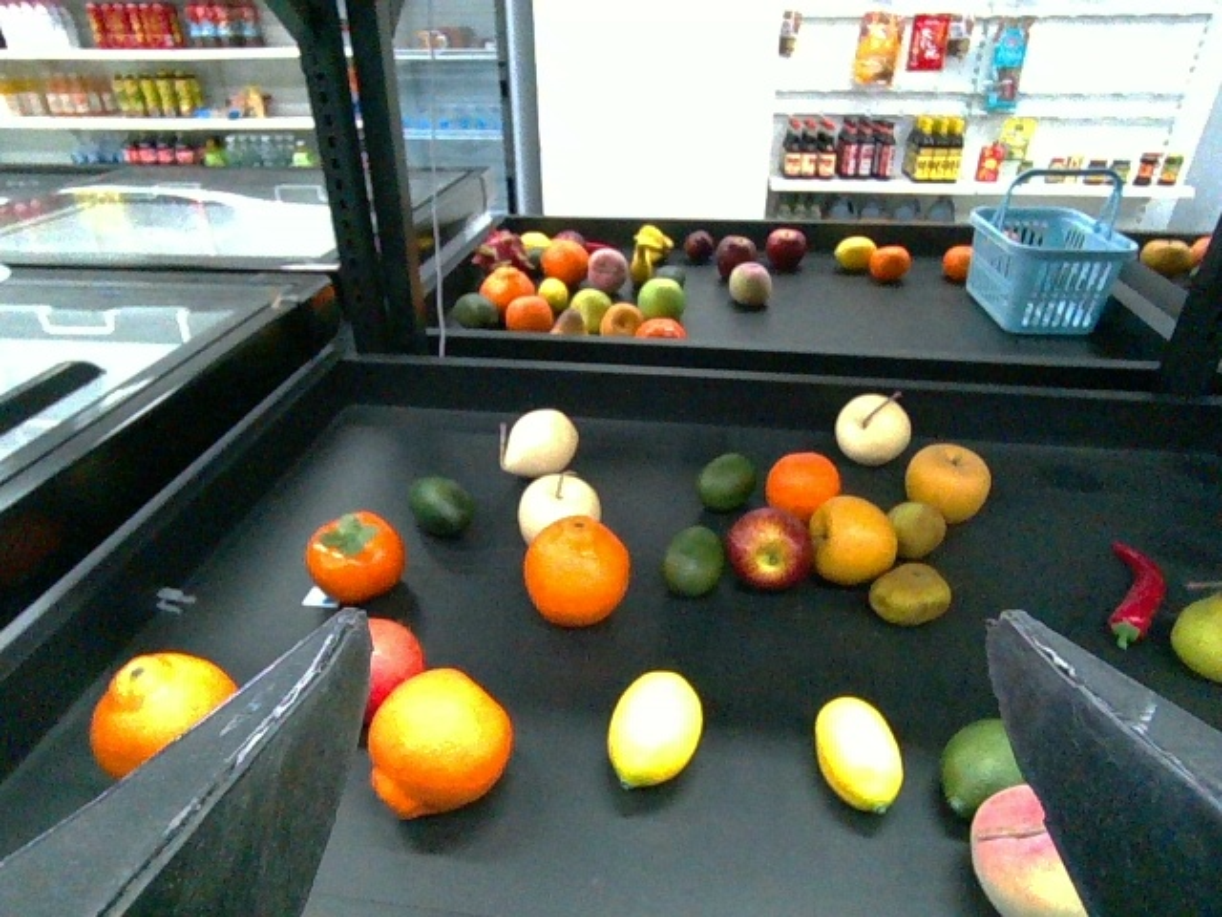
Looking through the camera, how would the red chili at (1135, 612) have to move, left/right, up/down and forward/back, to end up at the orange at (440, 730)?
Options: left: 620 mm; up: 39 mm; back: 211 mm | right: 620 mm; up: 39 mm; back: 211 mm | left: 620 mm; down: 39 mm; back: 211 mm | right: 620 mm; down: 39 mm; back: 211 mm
left: 620 mm; down: 39 mm; back: 211 mm

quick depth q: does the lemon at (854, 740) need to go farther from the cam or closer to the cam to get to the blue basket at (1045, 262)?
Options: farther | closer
farther

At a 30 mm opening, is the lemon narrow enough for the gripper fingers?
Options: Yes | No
No

